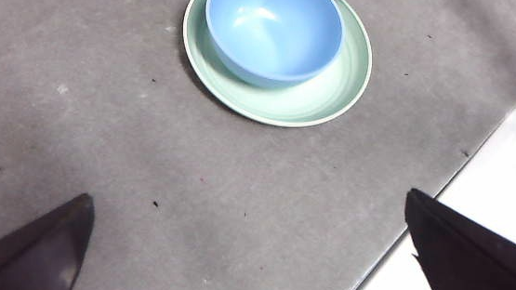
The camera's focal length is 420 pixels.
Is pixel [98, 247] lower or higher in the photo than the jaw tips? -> Lower
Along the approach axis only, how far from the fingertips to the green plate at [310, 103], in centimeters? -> 30.2cm
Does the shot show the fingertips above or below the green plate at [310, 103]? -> Below
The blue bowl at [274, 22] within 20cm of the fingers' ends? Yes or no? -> No
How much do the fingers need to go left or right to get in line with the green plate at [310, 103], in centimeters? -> 5.9cm right
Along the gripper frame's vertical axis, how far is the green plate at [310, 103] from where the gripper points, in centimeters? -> 8.3cm down
